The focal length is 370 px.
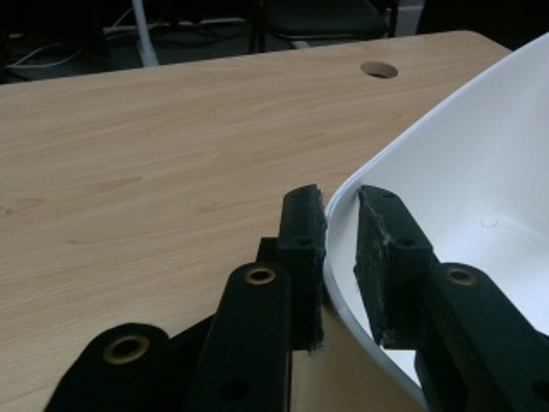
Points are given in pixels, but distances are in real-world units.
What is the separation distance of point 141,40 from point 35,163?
1.607 meters

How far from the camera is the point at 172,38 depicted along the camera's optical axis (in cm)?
195.3

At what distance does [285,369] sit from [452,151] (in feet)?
0.606

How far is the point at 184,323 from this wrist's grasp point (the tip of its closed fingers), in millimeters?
150

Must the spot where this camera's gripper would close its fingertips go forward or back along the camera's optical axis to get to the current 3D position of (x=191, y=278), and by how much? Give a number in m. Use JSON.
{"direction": "forward", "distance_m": 0.137}

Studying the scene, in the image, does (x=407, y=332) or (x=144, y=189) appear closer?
(x=407, y=332)

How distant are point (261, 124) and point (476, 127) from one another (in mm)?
217

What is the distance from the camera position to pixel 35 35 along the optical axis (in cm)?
175.5

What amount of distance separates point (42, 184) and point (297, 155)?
0.693 feet

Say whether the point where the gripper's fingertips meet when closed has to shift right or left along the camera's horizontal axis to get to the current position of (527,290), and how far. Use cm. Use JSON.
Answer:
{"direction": "right", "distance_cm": 14.9}

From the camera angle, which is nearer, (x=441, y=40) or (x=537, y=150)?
(x=537, y=150)

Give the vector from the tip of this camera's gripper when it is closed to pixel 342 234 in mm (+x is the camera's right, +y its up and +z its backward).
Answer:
(5, -2, -15)

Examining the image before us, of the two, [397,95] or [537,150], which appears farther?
[397,95]

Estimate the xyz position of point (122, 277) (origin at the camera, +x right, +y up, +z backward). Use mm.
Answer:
(-98, -46, -250)

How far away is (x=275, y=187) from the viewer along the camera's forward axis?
314 mm

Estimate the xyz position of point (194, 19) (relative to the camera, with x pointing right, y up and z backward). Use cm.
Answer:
(-43.3, 102.3, -208.0)

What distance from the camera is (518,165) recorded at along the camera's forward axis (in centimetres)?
24.9

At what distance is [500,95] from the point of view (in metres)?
0.209

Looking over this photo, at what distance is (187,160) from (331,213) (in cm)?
24.5

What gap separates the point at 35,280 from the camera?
0.810 ft

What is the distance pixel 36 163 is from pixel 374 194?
32.1 centimetres

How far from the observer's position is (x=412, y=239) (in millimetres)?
76

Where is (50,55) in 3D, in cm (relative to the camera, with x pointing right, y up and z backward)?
(-99.9, 67.4, -174.5)

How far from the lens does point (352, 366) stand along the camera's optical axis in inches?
3.17

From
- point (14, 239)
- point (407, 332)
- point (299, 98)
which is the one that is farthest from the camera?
point (299, 98)

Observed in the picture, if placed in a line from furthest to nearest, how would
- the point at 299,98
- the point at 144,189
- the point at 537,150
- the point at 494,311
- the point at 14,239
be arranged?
the point at 299,98
the point at 144,189
the point at 14,239
the point at 537,150
the point at 494,311

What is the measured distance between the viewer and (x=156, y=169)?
32.6 centimetres
